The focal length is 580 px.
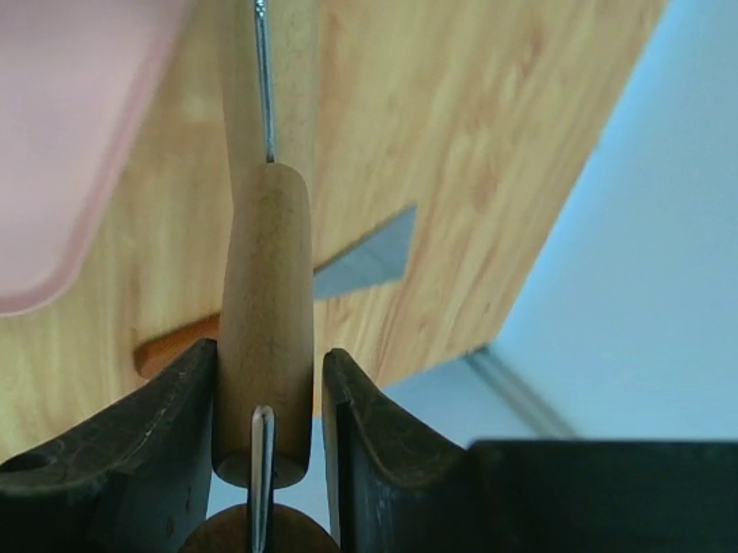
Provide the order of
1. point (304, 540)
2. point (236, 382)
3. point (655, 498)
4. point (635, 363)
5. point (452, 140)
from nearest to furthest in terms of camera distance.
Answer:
point (655, 498) < point (304, 540) < point (236, 382) < point (452, 140) < point (635, 363)

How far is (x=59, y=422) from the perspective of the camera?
37.2cm

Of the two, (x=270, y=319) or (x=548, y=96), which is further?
(x=548, y=96)

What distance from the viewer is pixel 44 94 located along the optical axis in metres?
0.240

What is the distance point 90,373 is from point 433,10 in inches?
12.34

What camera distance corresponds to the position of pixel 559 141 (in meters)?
0.538

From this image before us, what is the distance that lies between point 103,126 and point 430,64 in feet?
0.692

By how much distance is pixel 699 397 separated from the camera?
1.921 ft

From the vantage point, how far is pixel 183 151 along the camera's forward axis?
1.003 ft

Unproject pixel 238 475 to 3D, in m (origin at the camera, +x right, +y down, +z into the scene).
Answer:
(-0.027, 0.041, 0.118)

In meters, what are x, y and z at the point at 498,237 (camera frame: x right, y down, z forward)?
(0.122, -0.037, 0.582)

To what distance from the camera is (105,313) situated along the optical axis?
340mm

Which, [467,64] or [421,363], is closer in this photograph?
[467,64]

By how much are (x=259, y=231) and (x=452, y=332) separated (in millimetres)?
530

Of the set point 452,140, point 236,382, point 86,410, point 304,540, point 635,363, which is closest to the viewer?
point 304,540

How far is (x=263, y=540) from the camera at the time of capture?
8.8cm

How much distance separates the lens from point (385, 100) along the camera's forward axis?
0.376 metres

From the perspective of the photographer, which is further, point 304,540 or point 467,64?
point 467,64

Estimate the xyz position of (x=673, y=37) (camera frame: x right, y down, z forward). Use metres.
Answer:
(0.251, -0.200, 0.522)

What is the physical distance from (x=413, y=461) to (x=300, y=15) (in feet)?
0.425

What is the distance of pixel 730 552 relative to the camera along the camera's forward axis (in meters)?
0.033

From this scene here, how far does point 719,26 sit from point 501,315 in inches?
13.51

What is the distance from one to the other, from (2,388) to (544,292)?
0.557m
